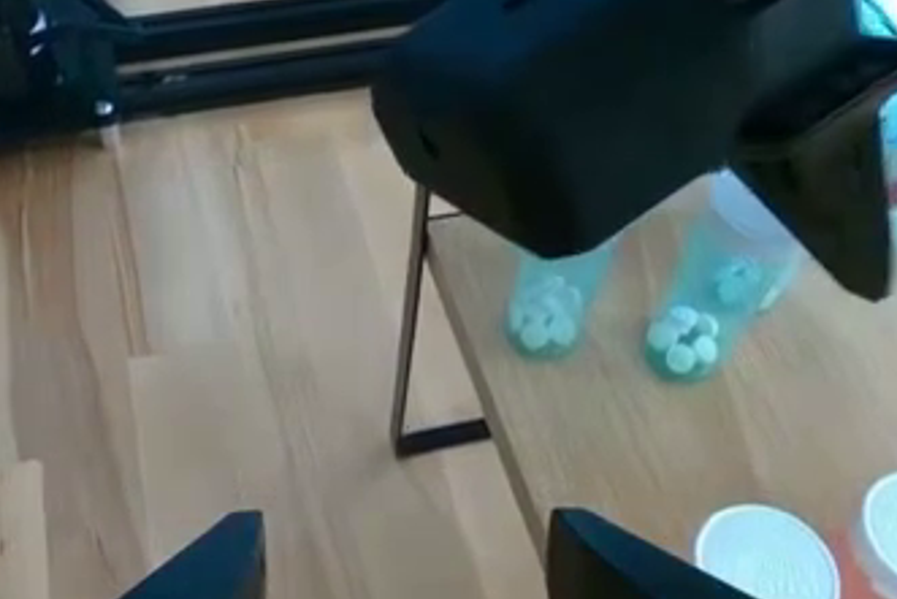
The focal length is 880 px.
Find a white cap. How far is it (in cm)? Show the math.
Position in the image: (762, 551)
Edges: (709, 524), (837, 588)
Span in pixels = sqrt((837 - 709)^2 + (588 - 524)^2) = 143 px
Real span ≈ 2.5 cm
Distance from the camera = focal length * real span / span in pixels = 880 * 2.5 / 143 = 15.4 cm
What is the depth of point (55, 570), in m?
0.371
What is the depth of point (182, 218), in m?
0.481
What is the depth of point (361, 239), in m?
0.474
